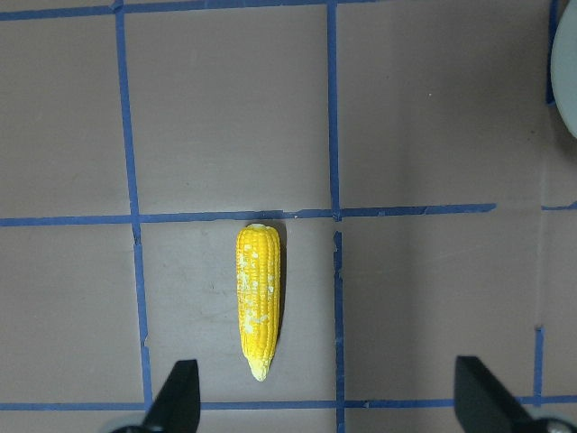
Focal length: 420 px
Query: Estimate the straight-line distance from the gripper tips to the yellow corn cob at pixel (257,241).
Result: 295 mm.
